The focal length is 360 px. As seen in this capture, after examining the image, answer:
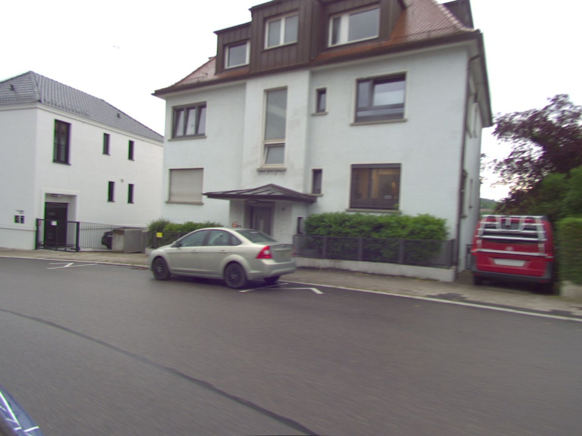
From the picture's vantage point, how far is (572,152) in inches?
668

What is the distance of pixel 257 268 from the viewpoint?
8442mm

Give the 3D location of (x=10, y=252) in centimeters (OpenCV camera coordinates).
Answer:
(-1414, 169, 1828)

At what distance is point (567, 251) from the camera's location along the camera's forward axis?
8299 mm

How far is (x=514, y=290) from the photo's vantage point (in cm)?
891

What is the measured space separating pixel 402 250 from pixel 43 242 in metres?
18.2

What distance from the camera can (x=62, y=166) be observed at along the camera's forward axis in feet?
66.9

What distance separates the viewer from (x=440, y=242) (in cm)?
1049

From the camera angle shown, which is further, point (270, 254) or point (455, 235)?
point (455, 235)

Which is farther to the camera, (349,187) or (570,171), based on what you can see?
(570,171)

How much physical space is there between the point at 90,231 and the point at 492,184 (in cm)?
2361

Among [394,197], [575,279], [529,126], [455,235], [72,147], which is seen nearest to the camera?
[575,279]

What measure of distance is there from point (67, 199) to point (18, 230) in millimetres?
2998

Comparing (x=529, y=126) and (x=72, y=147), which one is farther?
(x=72, y=147)

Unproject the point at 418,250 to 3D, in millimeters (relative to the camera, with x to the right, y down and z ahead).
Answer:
(3789, 952, 10811)

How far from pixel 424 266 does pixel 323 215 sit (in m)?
3.67

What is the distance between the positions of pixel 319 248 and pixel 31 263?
11391 mm

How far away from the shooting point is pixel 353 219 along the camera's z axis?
12154 mm

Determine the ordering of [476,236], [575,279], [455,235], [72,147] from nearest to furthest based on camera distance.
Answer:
[575,279]
[476,236]
[455,235]
[72,147]

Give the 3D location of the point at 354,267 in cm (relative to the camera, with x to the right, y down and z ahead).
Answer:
(203, 156, 1169)

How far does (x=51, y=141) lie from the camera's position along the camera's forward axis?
1965cm

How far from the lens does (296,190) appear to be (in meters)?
13.7

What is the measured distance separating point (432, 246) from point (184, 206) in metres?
11.3
